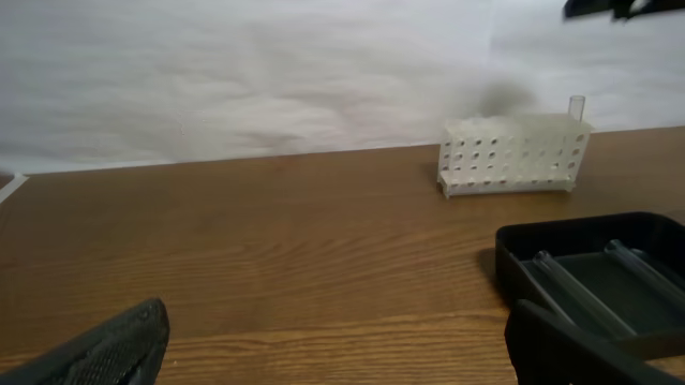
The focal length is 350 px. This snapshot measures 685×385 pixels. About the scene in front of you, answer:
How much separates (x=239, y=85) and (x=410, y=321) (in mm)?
449

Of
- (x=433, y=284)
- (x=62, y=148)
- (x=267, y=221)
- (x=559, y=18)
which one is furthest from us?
(x=62, y=148)

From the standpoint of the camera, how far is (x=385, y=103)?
60.0 centimetres

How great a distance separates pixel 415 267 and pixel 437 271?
2.3 cm

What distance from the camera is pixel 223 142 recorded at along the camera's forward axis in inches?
24.13

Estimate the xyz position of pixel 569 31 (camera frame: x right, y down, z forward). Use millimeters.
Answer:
(367, -260, 564)

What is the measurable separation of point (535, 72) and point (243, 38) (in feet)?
1.591

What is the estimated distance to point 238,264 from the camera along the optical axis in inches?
15.10

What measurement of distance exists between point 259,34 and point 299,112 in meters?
0.135

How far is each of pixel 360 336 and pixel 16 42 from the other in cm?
64.9

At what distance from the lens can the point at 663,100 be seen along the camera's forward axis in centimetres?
63.9

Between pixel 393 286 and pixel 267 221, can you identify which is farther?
pixel 267 221

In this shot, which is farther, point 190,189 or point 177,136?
point 177,136

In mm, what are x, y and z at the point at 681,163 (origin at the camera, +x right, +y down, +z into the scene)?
(520, -44, 539)

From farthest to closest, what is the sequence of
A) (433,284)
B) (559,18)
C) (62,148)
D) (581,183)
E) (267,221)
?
(62,148)
(559,18)
(581,183)
(267,221)
(433,284)

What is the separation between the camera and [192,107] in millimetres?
577

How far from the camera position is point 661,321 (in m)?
0.297

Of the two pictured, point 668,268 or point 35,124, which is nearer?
point 668,268

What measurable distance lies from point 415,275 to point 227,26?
447 millimetres

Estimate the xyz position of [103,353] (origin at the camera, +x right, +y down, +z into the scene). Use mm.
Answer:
(-50, 34, 71)

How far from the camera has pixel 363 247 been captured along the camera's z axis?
401 millimetres

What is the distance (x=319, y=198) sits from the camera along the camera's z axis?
1.628ft

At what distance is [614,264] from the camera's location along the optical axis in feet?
1.168
